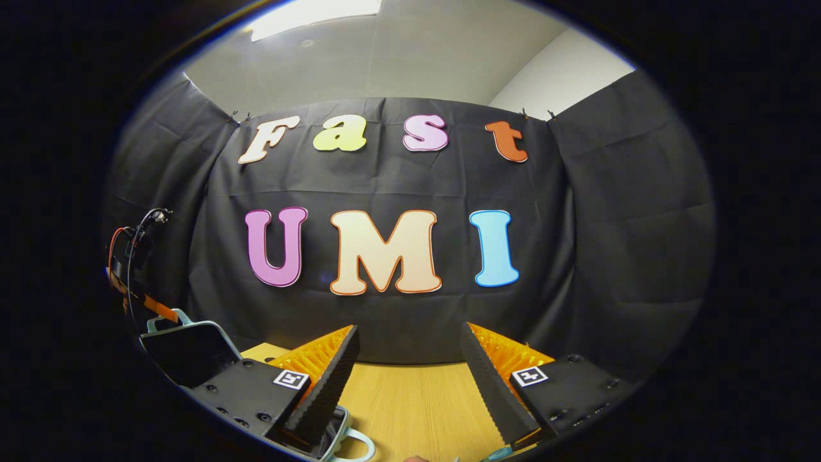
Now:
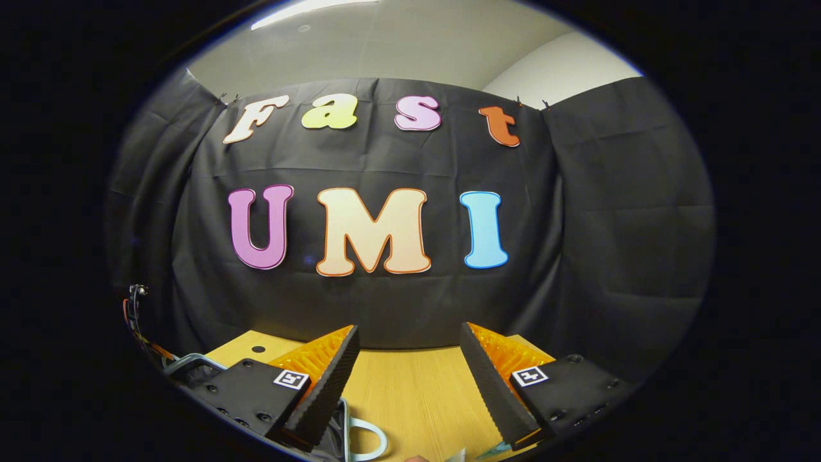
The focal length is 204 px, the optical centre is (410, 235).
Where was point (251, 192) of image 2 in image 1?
[267, 214]
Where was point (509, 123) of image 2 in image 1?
[516, 138]
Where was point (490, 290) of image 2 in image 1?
[502, 307]
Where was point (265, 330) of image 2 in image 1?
[279, 342]
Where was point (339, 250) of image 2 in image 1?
[352, 270]
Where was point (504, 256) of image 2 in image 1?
[515, 274]
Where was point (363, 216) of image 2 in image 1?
[375, 238]
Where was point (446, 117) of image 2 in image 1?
[453, 136]
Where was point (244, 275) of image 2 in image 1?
[260, 292]
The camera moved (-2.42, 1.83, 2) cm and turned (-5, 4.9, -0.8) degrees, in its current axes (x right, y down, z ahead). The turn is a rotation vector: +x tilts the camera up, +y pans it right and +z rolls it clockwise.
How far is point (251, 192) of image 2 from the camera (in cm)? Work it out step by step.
In image 1: (267, 214)
Lens distortion: too large to triangulate
Depth ≈ 55.5 cm
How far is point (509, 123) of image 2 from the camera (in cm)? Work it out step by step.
In image 1: (516, 138)
Lens distortion: too large to triangulate
Depth ≈ 82.2 cm
